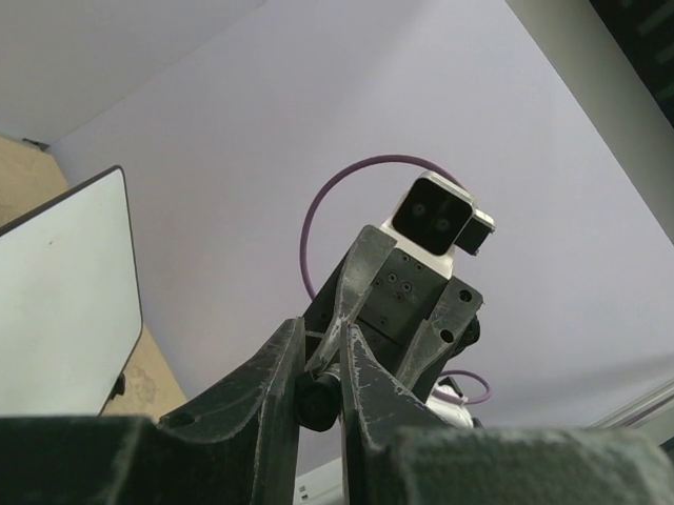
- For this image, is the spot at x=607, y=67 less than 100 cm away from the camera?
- no
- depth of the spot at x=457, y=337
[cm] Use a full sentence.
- Seen from the camera, the spot at x=457, y=337 lies at a depth of 23.8 cm.
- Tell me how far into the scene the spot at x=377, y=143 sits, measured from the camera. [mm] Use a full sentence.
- Looking through the camera, the spot at x=377, y=143 is about 875 mm away.
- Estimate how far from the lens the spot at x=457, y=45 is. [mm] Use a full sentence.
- Relative to the camera, the spot at x=457, y=45 sits at a depth of 864 mm.
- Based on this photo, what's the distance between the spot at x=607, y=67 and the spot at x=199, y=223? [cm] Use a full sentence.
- The real-world distance between the spot at x=607, y=67 and the spot at x=199, y=223 is approximately 210.3 cm.
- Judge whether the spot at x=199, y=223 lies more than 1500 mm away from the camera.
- no
